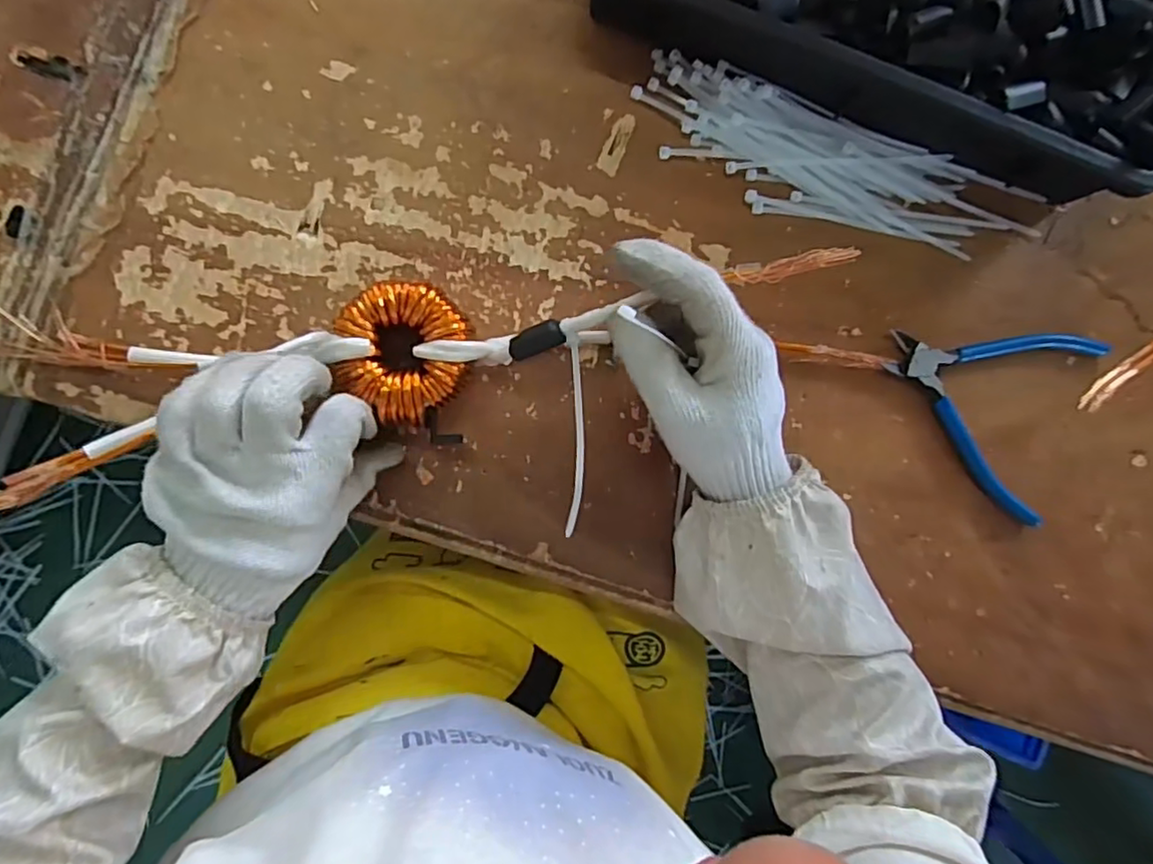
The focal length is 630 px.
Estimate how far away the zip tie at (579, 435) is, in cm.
31.4
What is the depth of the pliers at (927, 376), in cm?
40.5
